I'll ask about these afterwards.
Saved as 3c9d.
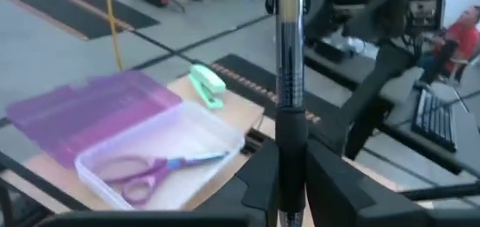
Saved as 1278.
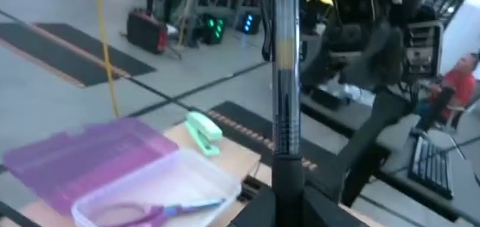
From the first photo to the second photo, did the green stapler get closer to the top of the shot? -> no
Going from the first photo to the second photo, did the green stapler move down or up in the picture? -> down
